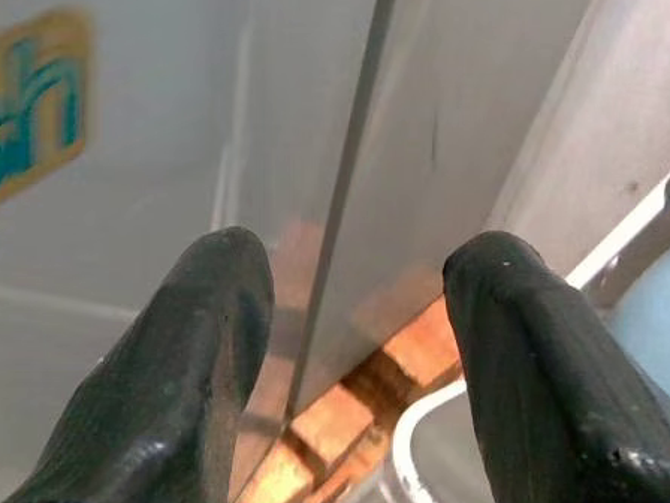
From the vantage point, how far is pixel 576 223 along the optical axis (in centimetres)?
84.2

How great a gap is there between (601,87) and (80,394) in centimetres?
79.2

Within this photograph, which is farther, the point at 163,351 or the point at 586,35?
the point at 586,35

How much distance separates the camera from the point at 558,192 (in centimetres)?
84.0

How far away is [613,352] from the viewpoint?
67 mm

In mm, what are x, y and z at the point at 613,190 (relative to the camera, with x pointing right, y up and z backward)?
(353, 77, -786)

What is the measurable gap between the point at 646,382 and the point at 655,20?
28.98 inches

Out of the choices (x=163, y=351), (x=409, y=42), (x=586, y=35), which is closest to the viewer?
(x=163, y=351)

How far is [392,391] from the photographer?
0.878 m

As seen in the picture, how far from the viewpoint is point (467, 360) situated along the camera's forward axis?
0.308 ft

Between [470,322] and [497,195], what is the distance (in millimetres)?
835

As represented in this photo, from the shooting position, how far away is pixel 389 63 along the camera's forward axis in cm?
43.4

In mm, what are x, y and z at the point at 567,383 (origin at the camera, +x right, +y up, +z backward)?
(24, -13, -64)

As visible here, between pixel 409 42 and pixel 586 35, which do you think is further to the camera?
pixel 586 35

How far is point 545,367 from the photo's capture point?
0.067 meters

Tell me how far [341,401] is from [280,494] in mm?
145

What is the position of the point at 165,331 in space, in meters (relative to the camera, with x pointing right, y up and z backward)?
(-0.019, -0.009, -0.067)

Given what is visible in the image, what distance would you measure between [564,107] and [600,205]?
0.138 meters

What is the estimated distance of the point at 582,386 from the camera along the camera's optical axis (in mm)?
63

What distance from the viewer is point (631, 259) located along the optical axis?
595mm

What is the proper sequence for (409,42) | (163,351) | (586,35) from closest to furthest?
(163,351) → (409,42) → (586,35)

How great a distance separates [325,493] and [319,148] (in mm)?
563
